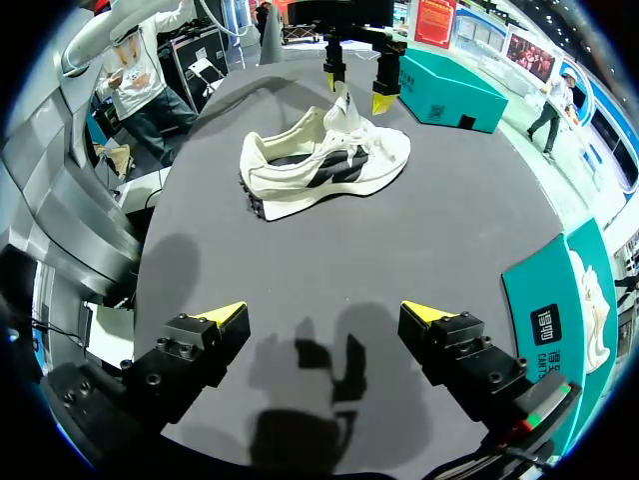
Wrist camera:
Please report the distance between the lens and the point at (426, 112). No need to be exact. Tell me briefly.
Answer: The point at (426, 112) is at a depth of 420 millimeters.
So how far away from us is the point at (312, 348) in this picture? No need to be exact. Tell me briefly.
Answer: Seen from the camera, the point at (312, 348) lies at a depth of 223 millimeters.
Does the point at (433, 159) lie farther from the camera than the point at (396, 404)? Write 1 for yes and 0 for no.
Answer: 1
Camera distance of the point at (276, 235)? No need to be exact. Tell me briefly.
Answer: The range from the camera to the point at (276, 235) is 299 millimeters.
